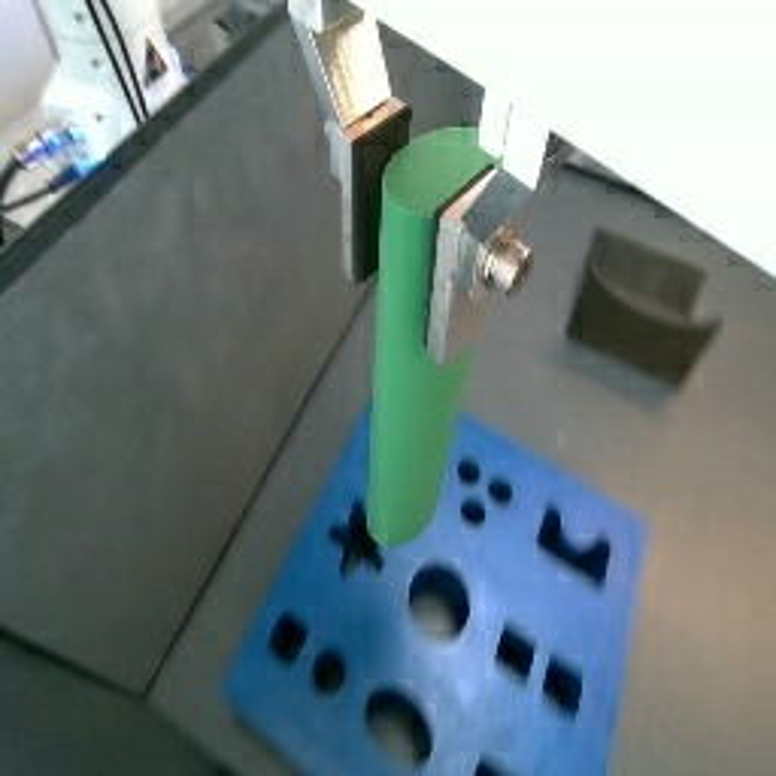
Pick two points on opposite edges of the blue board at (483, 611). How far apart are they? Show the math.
Real span ≈ 24.5 cm
Edges: (276, 577), (629, 636)
Span in the image = sqrt((629 - 276)^2 + (636 - 577)^2) = 358 px
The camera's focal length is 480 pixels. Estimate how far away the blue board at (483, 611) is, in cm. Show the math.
Depth = focal length * real span / span in the image = 480 * 24.5 / 358 = 32.8 cm
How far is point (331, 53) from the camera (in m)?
0.121
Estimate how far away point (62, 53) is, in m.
0.515
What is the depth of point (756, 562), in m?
0.396
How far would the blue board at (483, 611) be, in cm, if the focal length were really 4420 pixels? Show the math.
Depth = focal length * real span / span in the image = 4420 * 24.5 / 358 = 302.5 cm
